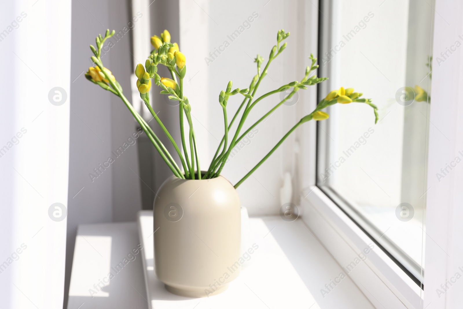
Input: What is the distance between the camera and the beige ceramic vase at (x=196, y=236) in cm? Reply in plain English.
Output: I'd say 94.8 cm.
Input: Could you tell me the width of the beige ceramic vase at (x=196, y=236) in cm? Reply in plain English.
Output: Close to 13.2 cm.
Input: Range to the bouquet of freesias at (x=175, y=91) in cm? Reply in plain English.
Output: 94.8 cm from the camera.
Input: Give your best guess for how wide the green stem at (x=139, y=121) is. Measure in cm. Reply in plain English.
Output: Close to 0.5 cm.
